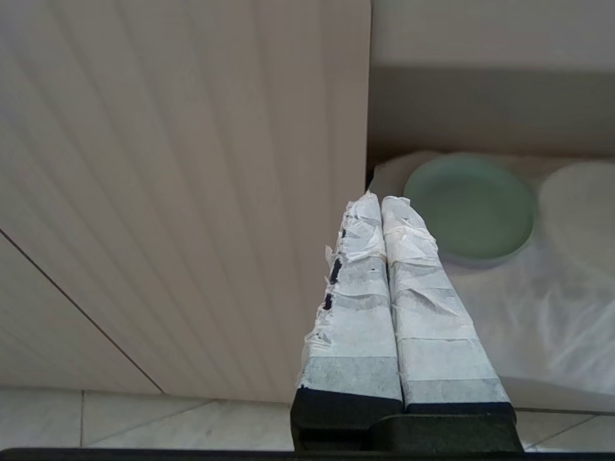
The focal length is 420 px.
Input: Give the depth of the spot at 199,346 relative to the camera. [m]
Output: roughly 0.66 m
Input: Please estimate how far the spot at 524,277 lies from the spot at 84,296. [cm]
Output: roughly 59 cm
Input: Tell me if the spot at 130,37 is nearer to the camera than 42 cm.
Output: yes
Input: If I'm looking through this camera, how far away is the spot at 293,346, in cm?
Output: roughly 63 cm
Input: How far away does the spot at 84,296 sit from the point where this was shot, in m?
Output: roughly 0.58 m
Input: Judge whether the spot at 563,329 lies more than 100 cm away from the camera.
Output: no
